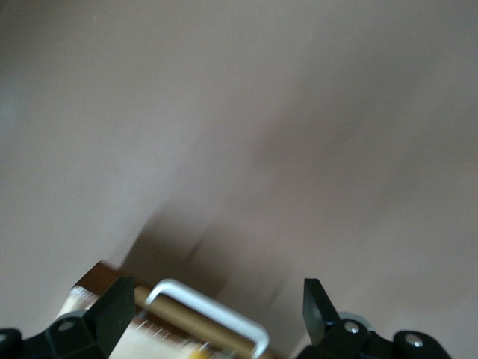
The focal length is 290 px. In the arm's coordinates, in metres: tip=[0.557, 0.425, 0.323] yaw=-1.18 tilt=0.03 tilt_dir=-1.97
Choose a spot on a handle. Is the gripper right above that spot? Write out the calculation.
Handle: at (175, 289)
Spot straight below the gripper: (228, 189)
Error right in the picture ~ -0.066 m
Error up in the picture ~ -0.097 m
Picture right, in the arm's axes = (cos(yaw), sin(yaw)) = (cos(-1.18), sin(-1.18)) = (0.381, -0.925)
Picture up, in the arm's axes = (-sin(yaw), cos(yaw)) = (0.925, 0.381)
Move = error right * picture right + error up * picture up = -0.066 * (0.381, -0.925) + (-0.097) * (0.925, 0.381) = (-0.115, 0.024) m
Goal = tip + move = (0.557, 0.425) + (-0.115, 0.024) = (0.442, 0.449) m
Distance to move = sqrt((-0.115)**2 + 0.024**2) = 0.117 m
Lined up (within 0.02 m)? 0.117 >= 0.02, so no
